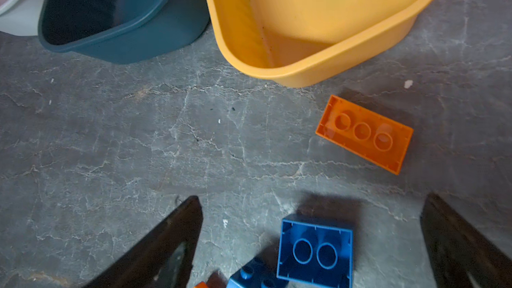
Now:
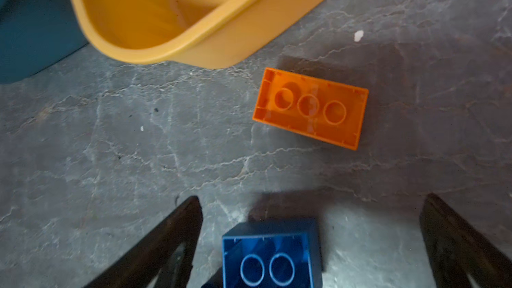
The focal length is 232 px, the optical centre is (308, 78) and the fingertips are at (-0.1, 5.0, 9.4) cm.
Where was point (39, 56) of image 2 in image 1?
[153, 49]
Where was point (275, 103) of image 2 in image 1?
[335, 124]
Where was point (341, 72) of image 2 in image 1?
[389, 110]
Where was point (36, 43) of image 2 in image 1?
[157, 40]
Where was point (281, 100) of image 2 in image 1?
[339, 122]
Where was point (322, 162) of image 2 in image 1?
[365, 179]
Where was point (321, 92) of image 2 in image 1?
[373, 122]
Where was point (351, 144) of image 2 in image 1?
[394, 170]
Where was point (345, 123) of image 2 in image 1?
[390, 152]
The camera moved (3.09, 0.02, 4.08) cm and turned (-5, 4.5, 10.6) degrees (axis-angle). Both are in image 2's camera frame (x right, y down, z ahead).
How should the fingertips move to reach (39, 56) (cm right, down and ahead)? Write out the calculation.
In image 1: (153, 49)
Lens distortion: small
With the camera's turn undone = (153, 49) rotated by (5, -4.5, -10.6) degrees = (119, 59)
Disparity in x = 119 - 39 = 80 px
Pixels from centre = 119 - 308 = -189 px
Depth = (focal length · move right - pixels from centre · move ahead) / disparity = (232 · 3.09 - (-189) · 4.08) / 80 = (716.88 - (-771.12)) / 80 = 1488 / 80 = 18.6 cm
Right of the camera = (x - centre x) · depth / focal length = (39 - 308) · 18.6 / 232 = -21.6 cm
Down from the camera = (y - centre y) · depth / focal length = (56 - 78) · 18.6 / 232 = -1.8 cm
Offset = (right, down, depth) - fingertips = (-21.6, -1.8, 18.6) - (-0.1, 5.0, 9.4) = (-21.5, -6.8, 9.2) cm
Is that point where the fingertips would close? no
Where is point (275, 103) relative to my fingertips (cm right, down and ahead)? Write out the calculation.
In image 1: (335, 124)
Lens distortion: small
With the camera's turn undone = (335, 124) rotated by (5, -4.5, -10.6) degrees = (323, 99)
Disparity in x = 323 - 275 = 48 px
Pixels from centre = 323 - 308 = 15 px
Depth = (focal length · move right - pixels from centre · move ahead) / disparity = (232 · 3.09 - 15 · 4.08) / 48 = (716.88 - 61.2) / 48 = 655.68 / 48 = 13.7 cm
Right of the camera = (x - centre x) · depth / focal length = (275 - 308) · 13.7 / 232 = -1.9 cm
Down from the camera = (y - centre y) · depth / focal length = (103 - 78) · 13.7 / 232 = 1.5 cm
Offset = (right, down, depth) - fingertips = (-1.9, 1.5, 13.7) - (-0.1, 5.0, 9.4) = (-1.8, -3.5, 4.3) cm
Is that point where the fingertips would close? no
